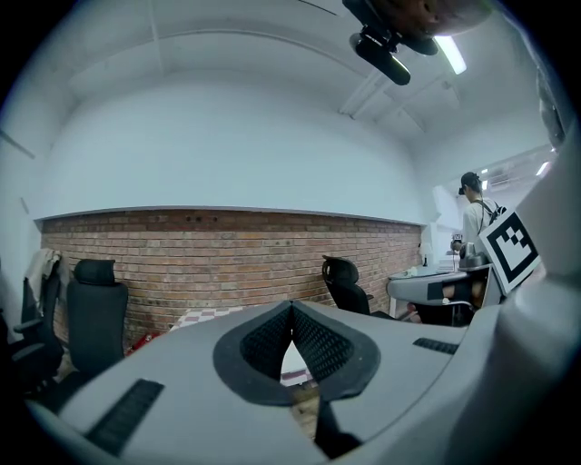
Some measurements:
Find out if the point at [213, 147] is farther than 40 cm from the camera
Yes

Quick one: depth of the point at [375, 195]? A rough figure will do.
130 cm

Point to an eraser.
I can't spot any eraser.

